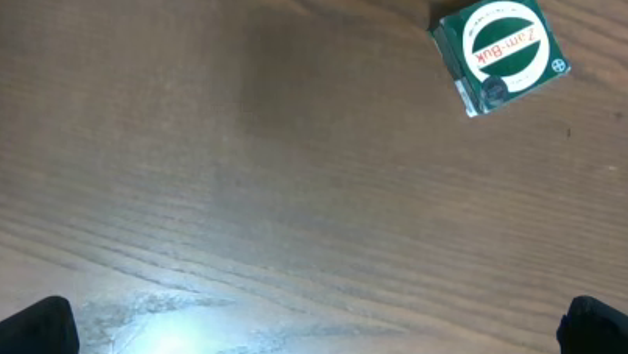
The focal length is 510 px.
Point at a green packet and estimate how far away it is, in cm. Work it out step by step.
Position in the image: (494, 39)
Endpoints: (451, 72), (548, 25)
Size in pixels = sqrt((548 - 451)^2 + (72 - 25)^2) = 108 px
True size ≈ 6.5 cm
Distance = focal length * true size / size in pixels = 510 * 6.5 / 108 = 30.7 cm
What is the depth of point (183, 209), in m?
0.302
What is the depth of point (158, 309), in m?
0.297
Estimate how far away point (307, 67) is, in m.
0.316
